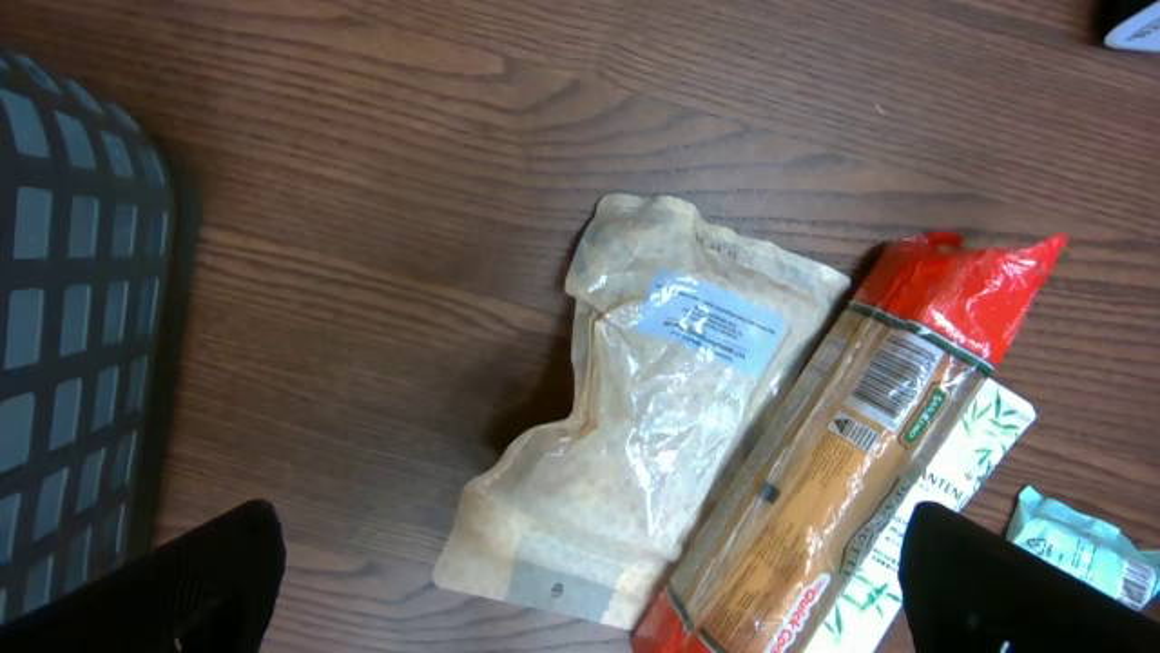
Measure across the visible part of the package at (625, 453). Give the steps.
True span ~ 21.7 cm
Endpoints: (553, 608), (729, 231)
Span in pixels = sqrt((729 - 553)**2 + (608 - 231)**2) = 416 px
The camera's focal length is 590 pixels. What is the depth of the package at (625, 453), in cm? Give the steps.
Depth = focal length * true span / span in pixels = 590 * 21.7 / 416 = 30.8 cm
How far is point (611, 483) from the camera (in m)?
0.288
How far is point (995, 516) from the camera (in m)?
0.342
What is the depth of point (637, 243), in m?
0.283
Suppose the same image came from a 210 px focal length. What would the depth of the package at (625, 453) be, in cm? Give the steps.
Depth = focal length * true span / span in pixels = 210 * 21.7 / 416 = 11.0 cm
